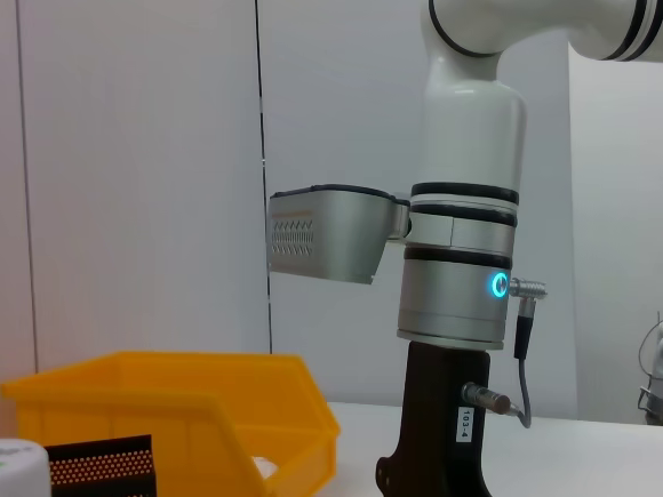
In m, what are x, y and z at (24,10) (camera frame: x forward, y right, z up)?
(0.611, -0.264, 0.205)

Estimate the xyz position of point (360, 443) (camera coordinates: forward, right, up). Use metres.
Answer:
(0.728, 0.031, -0.205)

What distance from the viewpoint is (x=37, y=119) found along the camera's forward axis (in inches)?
24.36

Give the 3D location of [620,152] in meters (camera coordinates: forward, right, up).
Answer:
(2.301, 0.947, 0.315)

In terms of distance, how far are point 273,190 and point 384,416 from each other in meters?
0.342

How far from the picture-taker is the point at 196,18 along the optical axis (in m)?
0.847

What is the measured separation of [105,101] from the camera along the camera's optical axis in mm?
699

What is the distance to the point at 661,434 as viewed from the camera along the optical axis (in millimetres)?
717

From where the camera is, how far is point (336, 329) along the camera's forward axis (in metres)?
0.931

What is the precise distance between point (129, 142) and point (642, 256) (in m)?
1.982

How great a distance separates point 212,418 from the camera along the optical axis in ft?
1.501

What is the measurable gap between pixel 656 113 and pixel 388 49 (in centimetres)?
168.3

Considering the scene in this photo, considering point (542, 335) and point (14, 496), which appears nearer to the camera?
point (14, 496)

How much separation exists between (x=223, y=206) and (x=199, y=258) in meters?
0.086

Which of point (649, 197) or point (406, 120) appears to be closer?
point (406, 120)

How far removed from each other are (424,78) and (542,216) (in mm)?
227

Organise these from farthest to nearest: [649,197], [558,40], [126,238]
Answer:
[649,197]
[558,40]
[126,238]

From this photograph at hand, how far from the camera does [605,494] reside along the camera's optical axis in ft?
1.867

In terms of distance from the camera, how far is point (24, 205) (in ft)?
1.971

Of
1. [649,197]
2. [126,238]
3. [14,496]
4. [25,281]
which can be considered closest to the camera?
[14,496]

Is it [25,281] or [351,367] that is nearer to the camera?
[25,281]

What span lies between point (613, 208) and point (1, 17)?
2102 mm

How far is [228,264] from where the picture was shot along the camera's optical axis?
34.80 inches
